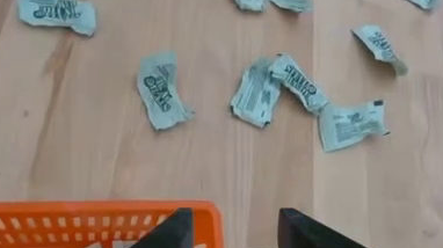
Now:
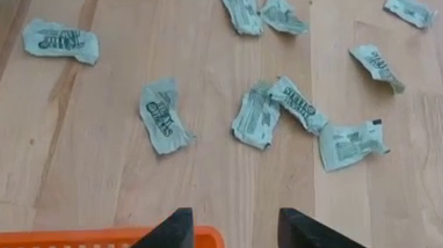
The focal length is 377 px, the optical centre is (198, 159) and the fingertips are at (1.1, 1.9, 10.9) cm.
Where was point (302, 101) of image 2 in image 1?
[303, 80]
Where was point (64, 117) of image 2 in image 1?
[59, 90]
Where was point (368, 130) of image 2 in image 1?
[368, 111]
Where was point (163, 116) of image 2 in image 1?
[161, 90]
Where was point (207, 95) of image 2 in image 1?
[206, 71]
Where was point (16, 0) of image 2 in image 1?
out of view
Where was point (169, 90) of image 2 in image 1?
[168, 65]
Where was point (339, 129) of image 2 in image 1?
[339, 109]
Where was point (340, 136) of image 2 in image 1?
[340, 116]
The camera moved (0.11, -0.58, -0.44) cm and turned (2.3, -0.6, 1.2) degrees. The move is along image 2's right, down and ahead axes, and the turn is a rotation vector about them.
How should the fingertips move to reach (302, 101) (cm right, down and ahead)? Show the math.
Match in image 1: (303, 80)
Lens distortion: small
With the camera's turn undone = (303, 80) rotated by (-2.3, 0.6, -1.2) degrees = (305, 93)
Parallax in y = 93 - 101 = -8 px, too small to triangulate
Depth by eye ≈ 30.0 cm
Right of the camera = (x - centre x) * depth / focal length = (302 - 198) * 30.0 / 377 = 8.3 cm
Down from the camera = (y - centre y) * depth / focal length = (101 - 159) * 30.0 / 377 = -4.6 cm
From the fingertips = (right, down, depth) - fingertips = (8.3, -4.6, 30.0) - (1.1, 1.9, 10.9) = (7.2, -6.5, 19.1) cm
Between the fingers? no
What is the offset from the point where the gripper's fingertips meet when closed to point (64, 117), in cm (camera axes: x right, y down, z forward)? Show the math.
Match in image 1: (59, 90)
Lens distortion: small
With the camera's turn undone = (59, 90) rotated by (-2.3, 0.6, -1.2) degrees = (63, 109)
Parallax in y = 109 - 117 = -8 px, too small to triangulate
Depth by eye ≈ 25.5 cm
Right of the camera = (x - centre x) * depth / focal length = (64 - 198) * 25.5 / 377 = -9.1 cm
Down from the camera = (y - centre y) * depth / focal length = (117 - 159) * 25.5 / 377 = -2.8 cm
From the fingertips = (right, down, depth) - fingertips = (-9.1, -2.8, 25.5) - (1.1, 1.9, 10.9) = (-10.2, -4.7, 14.6) cm
Between the fingers? no
